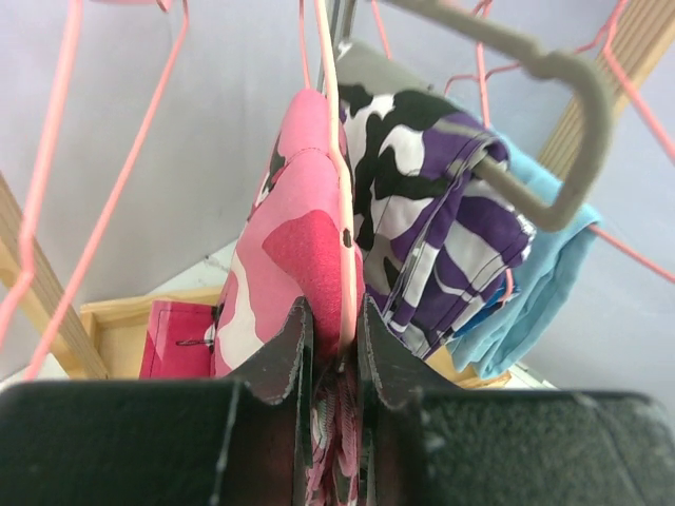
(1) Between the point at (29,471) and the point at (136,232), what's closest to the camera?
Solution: the point at (29,471)
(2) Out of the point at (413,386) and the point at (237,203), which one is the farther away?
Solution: the point at (237,203)
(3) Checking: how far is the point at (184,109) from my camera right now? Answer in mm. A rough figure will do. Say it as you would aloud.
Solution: five hundred four millimetres
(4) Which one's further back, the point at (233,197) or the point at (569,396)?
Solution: the point at (233,197)
